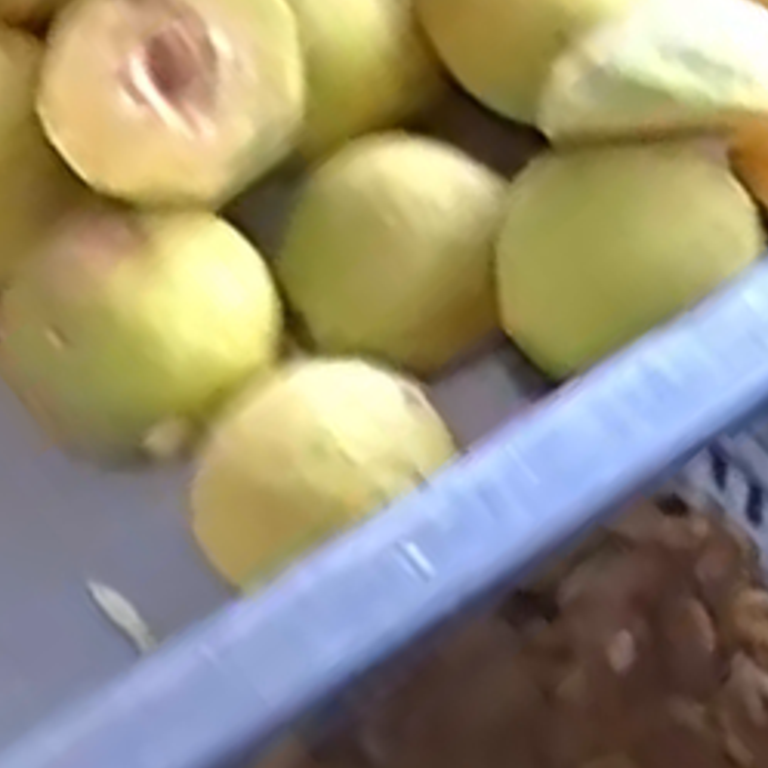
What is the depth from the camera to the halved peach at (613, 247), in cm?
43.6
